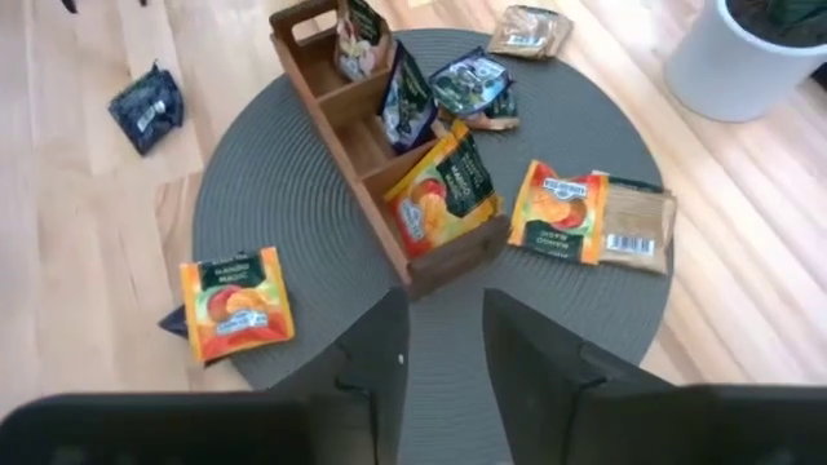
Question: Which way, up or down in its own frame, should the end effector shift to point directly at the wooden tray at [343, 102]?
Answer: up

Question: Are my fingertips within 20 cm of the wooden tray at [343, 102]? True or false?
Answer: false

